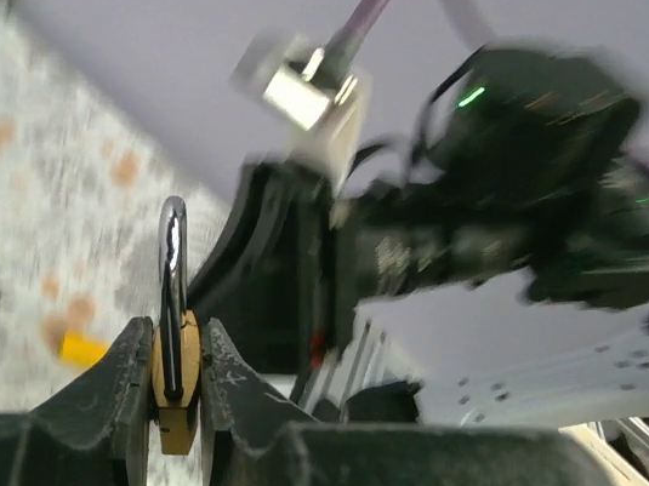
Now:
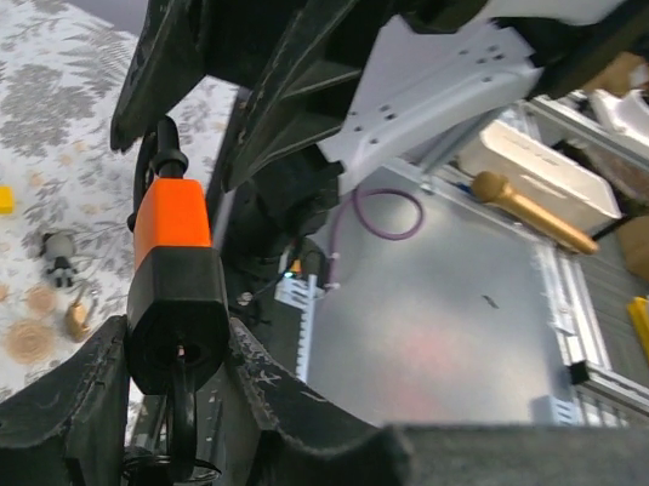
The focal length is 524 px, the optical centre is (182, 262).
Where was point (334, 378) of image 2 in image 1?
out of view
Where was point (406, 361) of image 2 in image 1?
out of view
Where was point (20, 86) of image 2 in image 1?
[142, 254]
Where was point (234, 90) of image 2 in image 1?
hidden
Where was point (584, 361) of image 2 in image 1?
out of view
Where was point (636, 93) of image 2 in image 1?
out of view
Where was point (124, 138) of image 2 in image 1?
moved
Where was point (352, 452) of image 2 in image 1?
on the gripper
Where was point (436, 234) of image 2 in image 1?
out of view
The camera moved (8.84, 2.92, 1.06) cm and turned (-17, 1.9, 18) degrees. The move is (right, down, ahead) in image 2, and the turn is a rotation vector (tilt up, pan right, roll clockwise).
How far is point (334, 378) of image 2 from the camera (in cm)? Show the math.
Match in image 1: out of view, so can't triangulate
Estimated depth ≈ 53.7 cm
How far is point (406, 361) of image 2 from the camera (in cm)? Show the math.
Match in image 1: out of view, so can't triangulate
Estimated depth ≈ 58.7 cm
